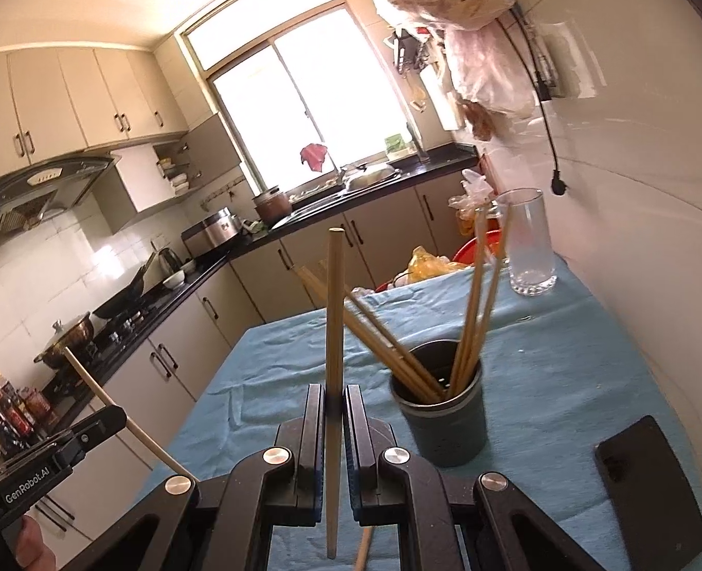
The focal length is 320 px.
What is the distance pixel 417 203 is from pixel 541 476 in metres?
1.35

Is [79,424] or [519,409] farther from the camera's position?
[519,409]

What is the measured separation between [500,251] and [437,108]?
63.90 inches

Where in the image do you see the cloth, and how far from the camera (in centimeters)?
(566,367), 29.4 centimeters

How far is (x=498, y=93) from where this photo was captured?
1.719 ft

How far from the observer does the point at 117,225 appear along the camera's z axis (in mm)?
1472

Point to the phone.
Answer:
(651, 501)

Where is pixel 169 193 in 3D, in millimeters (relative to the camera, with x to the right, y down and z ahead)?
(-1128, -605, 1705)

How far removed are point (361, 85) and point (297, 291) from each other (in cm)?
138.0

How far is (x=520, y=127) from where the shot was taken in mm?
667

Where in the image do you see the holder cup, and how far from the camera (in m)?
[443, 419], 0.223 m

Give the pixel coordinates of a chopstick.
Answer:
(333,357)

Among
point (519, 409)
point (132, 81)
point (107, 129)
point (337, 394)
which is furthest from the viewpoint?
point (132, 81)

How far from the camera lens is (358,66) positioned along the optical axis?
1.68 meters

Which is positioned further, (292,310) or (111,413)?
(292,310)

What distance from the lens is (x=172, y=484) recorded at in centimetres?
5.8

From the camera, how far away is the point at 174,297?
1.28 meters

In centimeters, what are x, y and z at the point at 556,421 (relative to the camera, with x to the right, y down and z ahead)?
(20.8, 12.9, 24.5)

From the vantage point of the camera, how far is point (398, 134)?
1.81 metres

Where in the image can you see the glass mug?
(527, 243)

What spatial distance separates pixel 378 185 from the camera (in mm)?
1476

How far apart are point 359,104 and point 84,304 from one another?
6.570 ft
